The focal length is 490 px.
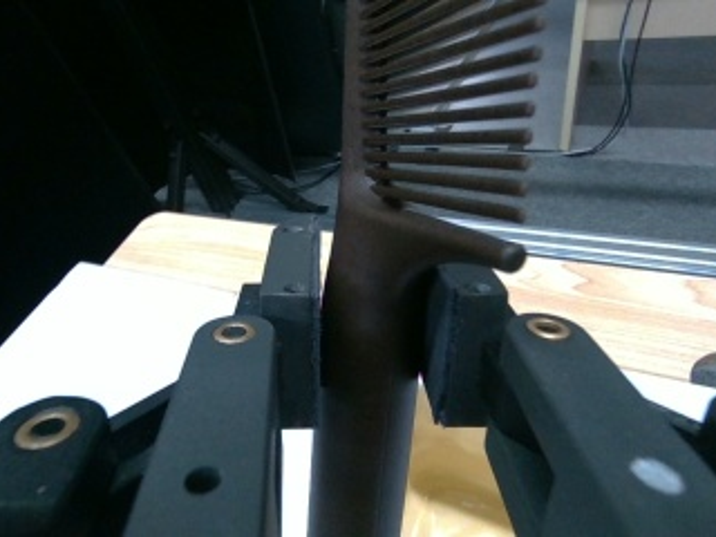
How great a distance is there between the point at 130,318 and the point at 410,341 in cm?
38.1

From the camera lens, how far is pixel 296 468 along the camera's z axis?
0.973 feet

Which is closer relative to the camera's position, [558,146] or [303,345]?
[303,345]

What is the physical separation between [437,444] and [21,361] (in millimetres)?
368

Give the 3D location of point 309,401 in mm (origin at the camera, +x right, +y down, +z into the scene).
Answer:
(-9, 24, 88)

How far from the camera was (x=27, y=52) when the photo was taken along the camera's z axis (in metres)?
0.989

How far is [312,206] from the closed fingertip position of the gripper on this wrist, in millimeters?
1342

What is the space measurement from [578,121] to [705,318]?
130.6 centimetres

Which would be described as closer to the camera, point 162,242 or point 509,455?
point 509,455

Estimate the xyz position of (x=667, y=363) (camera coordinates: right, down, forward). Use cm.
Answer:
(19.5, 6.0, 31.8)

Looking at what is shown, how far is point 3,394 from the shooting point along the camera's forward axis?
38.4 cm

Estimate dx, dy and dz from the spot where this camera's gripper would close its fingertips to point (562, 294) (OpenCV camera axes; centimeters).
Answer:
(14.8, 1.0, 25.2)

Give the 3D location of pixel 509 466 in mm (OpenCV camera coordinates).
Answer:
(24, 31, 78)

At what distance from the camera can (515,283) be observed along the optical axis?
381mm

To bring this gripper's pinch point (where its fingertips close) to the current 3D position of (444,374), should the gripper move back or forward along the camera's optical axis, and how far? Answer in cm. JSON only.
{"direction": "back", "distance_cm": 2.6}

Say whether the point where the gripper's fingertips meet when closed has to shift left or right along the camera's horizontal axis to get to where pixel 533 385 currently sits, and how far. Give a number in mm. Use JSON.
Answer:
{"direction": "right", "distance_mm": 22}

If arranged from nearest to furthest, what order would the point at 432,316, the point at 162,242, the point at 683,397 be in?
the point at 432,316 → the point at 683,397 → the point at 162,242

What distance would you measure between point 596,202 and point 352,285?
132.3 centimetres

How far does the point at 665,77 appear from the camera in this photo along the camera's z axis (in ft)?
5.028

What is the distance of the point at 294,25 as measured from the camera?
48.84 inches

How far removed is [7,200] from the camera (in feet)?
3.182

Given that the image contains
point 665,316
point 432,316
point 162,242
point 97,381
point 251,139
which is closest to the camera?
point 432,316

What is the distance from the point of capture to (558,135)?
1.468 metres

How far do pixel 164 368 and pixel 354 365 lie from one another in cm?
31.7

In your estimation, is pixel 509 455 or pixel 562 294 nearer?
pixel 509 455

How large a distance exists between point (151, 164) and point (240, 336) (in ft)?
4.641

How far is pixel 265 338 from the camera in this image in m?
0.075
